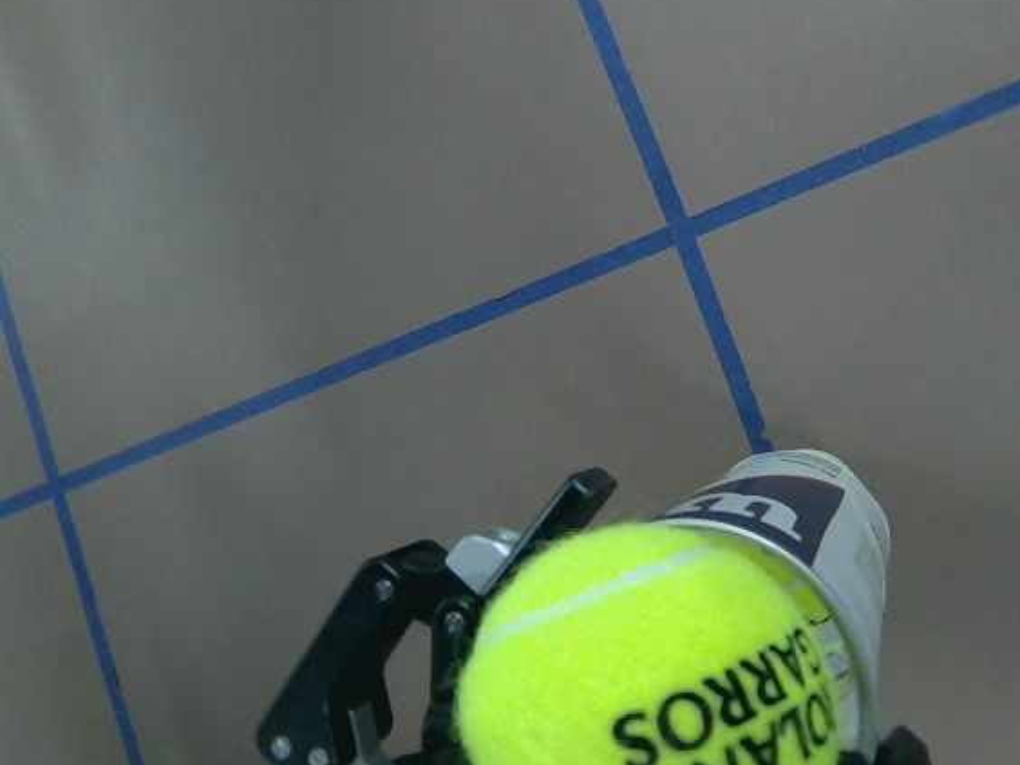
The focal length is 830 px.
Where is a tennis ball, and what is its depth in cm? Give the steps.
Location: (641, 646)
Opposite edges: (474, 645), (816, 645)
Size in pixels = 816 - 474 = 342 px
True size ≈ 5.3 cm
Distance from the camera = focal length · true size / size in pixels = 830 · 5.3 / 342 = 12.9 cm
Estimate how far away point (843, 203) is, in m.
0.376
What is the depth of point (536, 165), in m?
0.416
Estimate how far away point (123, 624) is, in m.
0.486
